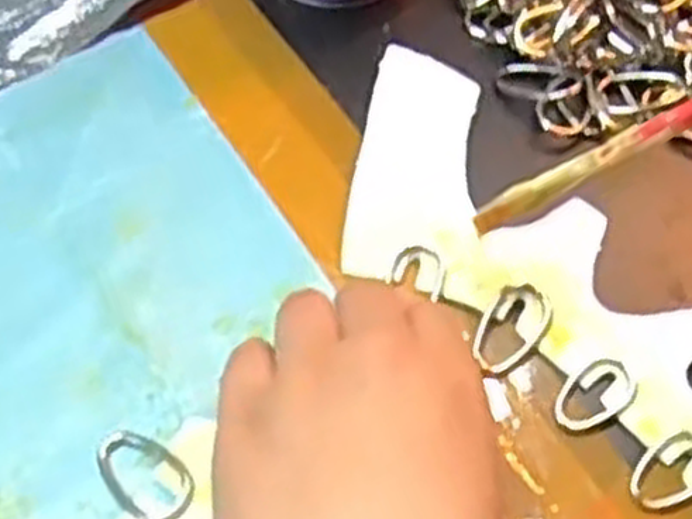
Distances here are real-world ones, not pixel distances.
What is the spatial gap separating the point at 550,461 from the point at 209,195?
148 mm

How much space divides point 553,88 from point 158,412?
0.594 ft

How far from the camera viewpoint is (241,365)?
0.961 feet

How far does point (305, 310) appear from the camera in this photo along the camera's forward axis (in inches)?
11.86

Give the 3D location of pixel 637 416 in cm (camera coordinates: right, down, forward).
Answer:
(9.1, 4.9, 33.1)

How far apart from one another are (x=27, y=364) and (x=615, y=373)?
186 millimetres

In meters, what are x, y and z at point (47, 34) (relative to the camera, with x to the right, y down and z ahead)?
(-0.114, -0.087, 0.418)

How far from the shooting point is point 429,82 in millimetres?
397

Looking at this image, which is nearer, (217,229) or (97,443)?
(97,443)

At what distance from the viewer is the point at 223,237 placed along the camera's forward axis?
0.370m

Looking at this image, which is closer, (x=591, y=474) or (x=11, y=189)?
(x=591, y=474)

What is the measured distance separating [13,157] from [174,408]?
11.9cm

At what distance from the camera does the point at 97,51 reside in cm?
41.3

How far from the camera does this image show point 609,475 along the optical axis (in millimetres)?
325

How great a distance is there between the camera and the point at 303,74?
40.4cm

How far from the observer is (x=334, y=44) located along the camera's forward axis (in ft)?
1.346

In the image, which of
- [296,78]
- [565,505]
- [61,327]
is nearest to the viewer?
[565,505]

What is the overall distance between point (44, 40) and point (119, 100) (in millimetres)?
43

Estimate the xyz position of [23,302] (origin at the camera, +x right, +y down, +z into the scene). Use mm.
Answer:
(-105, 14, 363)

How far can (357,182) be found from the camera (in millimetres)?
377

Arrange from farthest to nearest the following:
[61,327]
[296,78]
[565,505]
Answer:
[296,78] → [61,327] → [565,505]

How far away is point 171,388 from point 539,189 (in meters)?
0.129

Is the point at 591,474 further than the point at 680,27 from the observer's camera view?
No
